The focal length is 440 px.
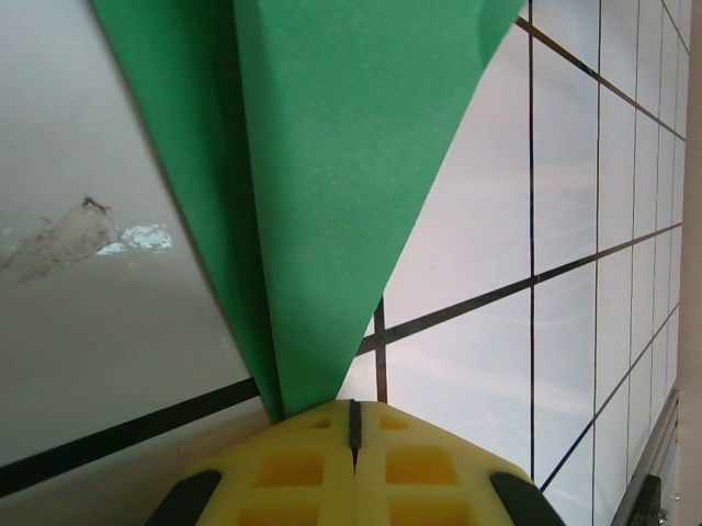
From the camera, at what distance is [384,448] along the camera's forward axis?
7.1 centimetres

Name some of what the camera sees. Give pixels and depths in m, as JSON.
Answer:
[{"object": "paper", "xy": [351, 164], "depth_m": 0.075}]

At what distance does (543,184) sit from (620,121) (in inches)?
5.75

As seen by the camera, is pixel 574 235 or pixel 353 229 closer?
pixel 353 229

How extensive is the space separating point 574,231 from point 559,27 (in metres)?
0.095

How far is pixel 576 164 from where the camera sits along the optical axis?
21.8 cm

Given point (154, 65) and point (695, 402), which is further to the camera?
point (695, 402)

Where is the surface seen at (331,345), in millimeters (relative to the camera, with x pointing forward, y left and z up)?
(87, 3, -16)

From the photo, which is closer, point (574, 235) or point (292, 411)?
point (292, 411)

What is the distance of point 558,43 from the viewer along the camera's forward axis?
0.192 metres

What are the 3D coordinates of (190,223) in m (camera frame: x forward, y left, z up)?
(0.071, 0.026, 0.007)

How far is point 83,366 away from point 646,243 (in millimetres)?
420

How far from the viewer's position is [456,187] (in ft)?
0.435

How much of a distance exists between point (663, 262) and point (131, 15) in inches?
20.01

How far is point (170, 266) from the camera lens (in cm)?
6.9

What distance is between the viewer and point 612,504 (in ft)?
1.026

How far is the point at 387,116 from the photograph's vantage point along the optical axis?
0.074 meters

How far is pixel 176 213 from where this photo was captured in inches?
2.74
